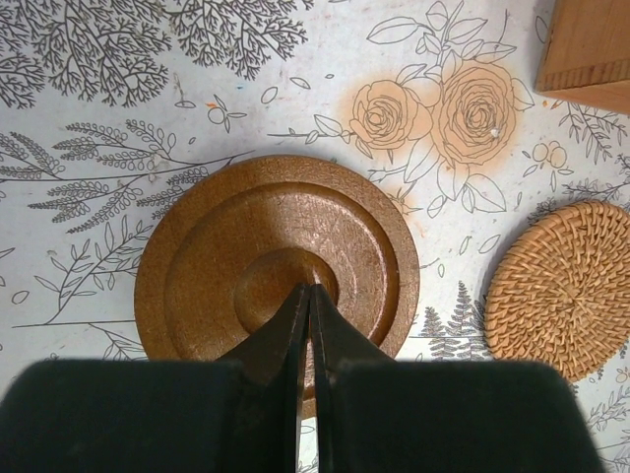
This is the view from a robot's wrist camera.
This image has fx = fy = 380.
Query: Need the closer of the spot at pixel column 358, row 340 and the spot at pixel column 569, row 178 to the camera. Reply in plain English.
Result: The spot at pixel column 358, row 340, by the look of it.
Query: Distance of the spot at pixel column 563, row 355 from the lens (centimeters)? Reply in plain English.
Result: About 19.6 cm from the camera.
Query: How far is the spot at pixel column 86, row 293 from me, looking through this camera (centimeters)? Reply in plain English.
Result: Close to 13.8 cm.
